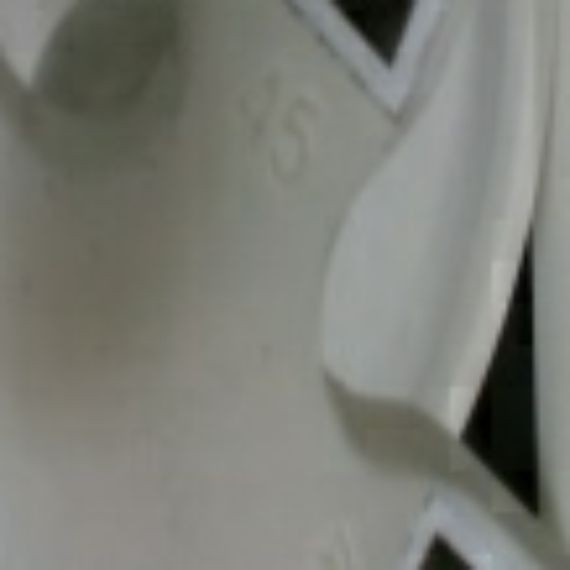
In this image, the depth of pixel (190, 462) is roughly 0.096 meters.
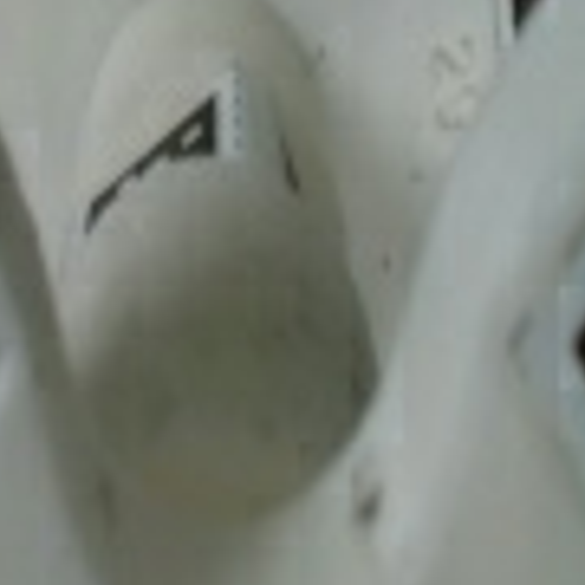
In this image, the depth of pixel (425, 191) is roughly 0.179 meters.
